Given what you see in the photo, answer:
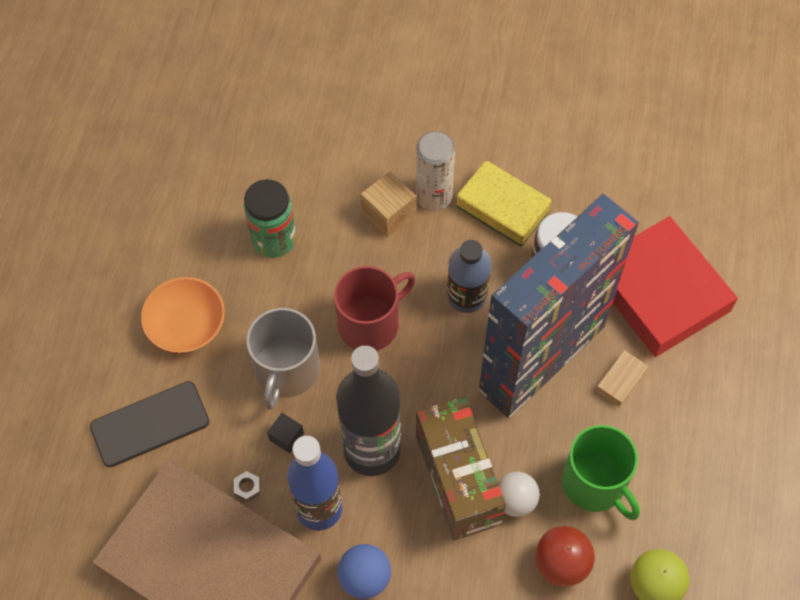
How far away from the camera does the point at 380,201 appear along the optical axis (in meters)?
1.786

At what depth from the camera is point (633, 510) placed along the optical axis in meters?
1.572

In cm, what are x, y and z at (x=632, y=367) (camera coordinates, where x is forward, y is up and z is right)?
(171.2, -9.1, 31.3)

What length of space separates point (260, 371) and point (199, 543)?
23.3 cm

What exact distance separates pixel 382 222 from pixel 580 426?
398 millimetres

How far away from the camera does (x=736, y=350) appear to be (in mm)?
1744

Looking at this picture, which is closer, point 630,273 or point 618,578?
point 618,578

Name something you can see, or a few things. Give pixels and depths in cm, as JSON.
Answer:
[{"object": "bottle", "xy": [314, 485], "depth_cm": 149.5}, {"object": "block", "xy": [388, 204], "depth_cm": 178.4}]

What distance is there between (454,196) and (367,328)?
0.939 ft

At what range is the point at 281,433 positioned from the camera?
165.9cm

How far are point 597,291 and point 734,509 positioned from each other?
34.5cm

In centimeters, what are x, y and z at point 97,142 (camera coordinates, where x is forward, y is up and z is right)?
(189.9, 23.5, -45.1)

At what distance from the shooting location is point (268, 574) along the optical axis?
157.9 centimetres

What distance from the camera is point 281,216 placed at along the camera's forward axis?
1.723 m

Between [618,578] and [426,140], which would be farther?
[426,140]

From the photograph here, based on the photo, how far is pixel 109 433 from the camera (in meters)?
1.687

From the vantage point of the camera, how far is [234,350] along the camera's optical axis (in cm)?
174.8
